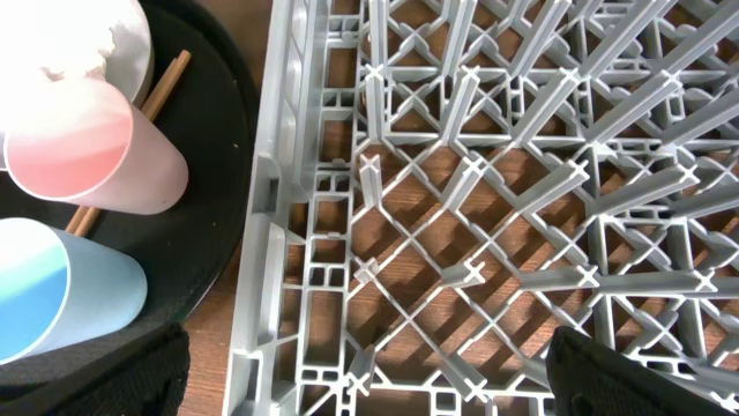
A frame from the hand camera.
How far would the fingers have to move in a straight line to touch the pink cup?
0.268 m
